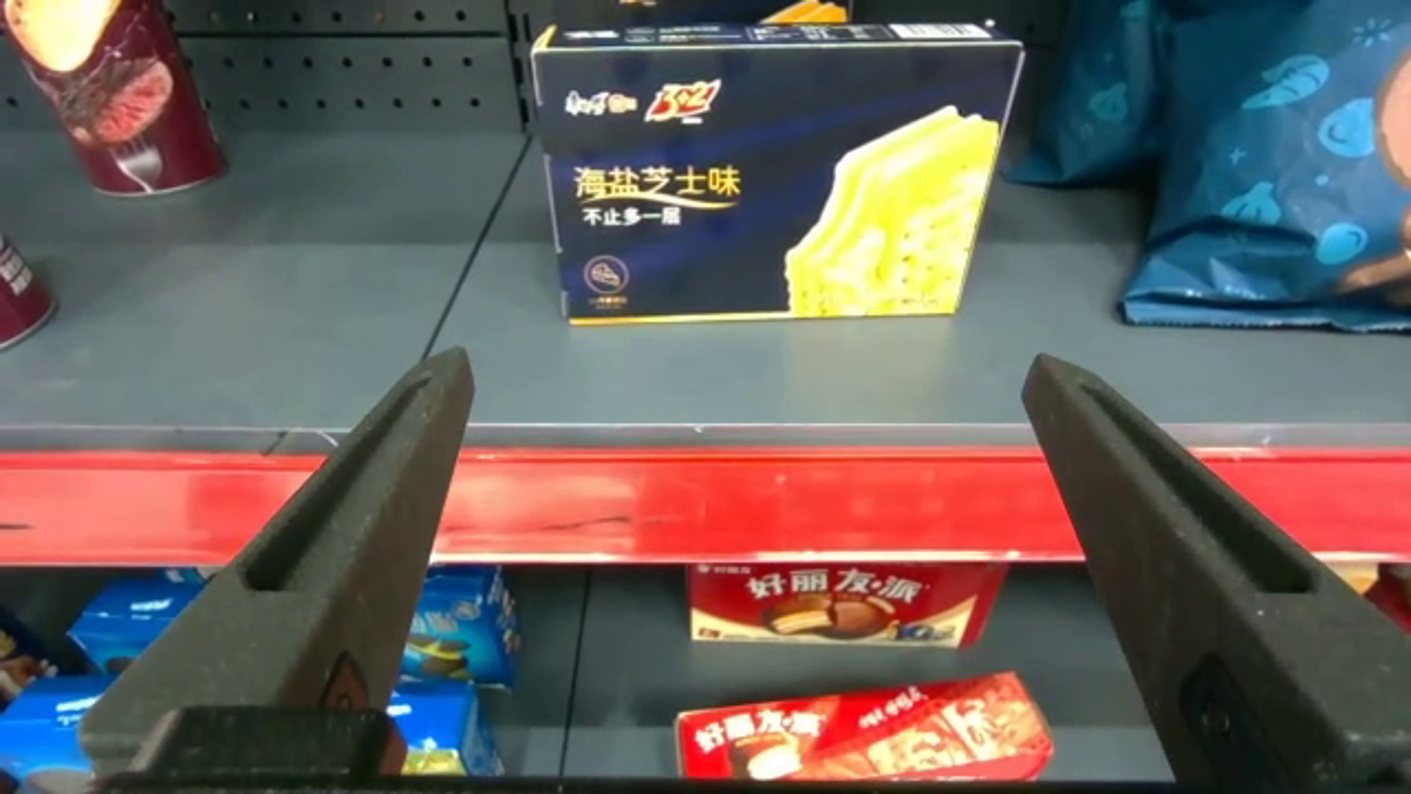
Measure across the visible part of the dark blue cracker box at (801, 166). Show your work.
True size ≈ 15.7 cm
Edge pixels: (545, 173), (995, 162)
Size in the image = √((995 - 545)² + (173 - 162)²) = 450 px
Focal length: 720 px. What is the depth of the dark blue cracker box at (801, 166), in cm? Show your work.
Distance = focal length · true size / size in the image = 720 · 15.7 / 450 = 25.1 cm
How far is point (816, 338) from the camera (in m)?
0.28
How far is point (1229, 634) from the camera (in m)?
0.08
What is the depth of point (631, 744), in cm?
55.4
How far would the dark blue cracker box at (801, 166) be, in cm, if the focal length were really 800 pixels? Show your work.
Distance = focal length · true size / size in the image = 800 · 15.7 / 450 = 27.9 cm
